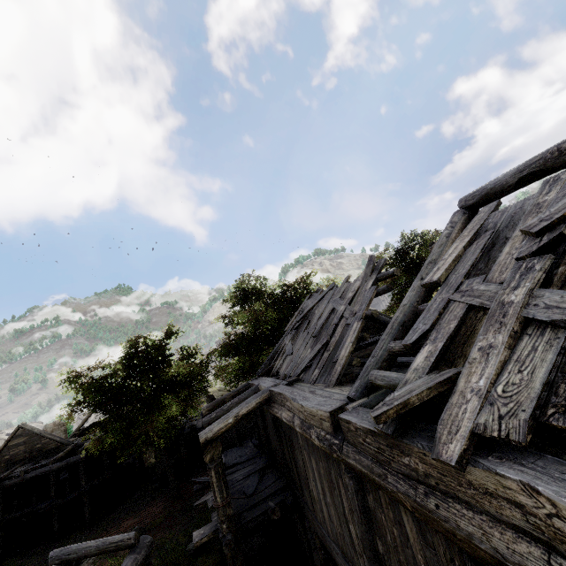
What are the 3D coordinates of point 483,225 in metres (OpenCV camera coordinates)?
(3.68, -1.06, 5.20)

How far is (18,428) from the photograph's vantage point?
25078 millimetres

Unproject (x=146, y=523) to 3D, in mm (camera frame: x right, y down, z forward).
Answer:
(-8261, 14516, 17109)

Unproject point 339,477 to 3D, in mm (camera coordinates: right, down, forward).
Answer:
(1005, 3475, 5066)

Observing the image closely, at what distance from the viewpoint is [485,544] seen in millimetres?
2176

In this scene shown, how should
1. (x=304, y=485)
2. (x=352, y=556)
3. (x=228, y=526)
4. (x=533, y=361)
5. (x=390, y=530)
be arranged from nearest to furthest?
(x=533, y=361), (x=390, y=530), (x=352, y=556), (x=304, y=485), (x=228, y=526)

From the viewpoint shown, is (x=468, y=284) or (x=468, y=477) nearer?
(x=468, y=477)

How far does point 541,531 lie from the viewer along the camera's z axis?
1.85 metres

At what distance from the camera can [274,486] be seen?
909 centimetres

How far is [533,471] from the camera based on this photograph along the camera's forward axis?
1956 mm

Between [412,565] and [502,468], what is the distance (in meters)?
2.36

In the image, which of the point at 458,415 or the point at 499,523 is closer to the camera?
the point at 499,523

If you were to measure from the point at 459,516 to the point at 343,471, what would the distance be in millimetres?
2774

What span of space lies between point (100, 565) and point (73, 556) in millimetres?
8615

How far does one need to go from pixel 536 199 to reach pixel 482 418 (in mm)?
3925

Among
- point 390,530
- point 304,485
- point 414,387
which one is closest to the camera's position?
point 414,387

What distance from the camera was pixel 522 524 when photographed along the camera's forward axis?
1.97 meters

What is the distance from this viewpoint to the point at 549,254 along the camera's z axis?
124 inches

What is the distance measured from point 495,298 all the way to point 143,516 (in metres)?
24.1

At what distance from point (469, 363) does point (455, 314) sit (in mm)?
988

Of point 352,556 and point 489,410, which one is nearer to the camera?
point 489,410

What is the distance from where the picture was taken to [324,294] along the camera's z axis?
12586 millimetres

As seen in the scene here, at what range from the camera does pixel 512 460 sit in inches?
83.5
